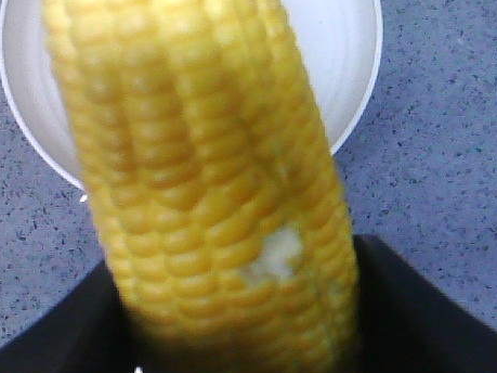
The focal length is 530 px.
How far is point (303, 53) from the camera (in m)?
0.290
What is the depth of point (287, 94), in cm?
8.5
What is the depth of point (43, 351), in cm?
7.5
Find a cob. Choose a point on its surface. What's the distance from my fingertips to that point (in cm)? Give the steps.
Where the fingertips would meet: pixel (247, 271), depth ≈ 12.0 cm
Cob: pixel (208, 172), depth ≈ 8.1 cm
Ahead = object depth − fingertip depth = 8.1 − 12.0 = -3.9 cm
Right of the fingertips ≈ -0.6 cm
Down from the fingertips ≈ -2.5 cm
Distance = √(ahead² + right² + down²) = √((-3.9)² + (-0.6)² + (-2.5)²) = 4.7 cm
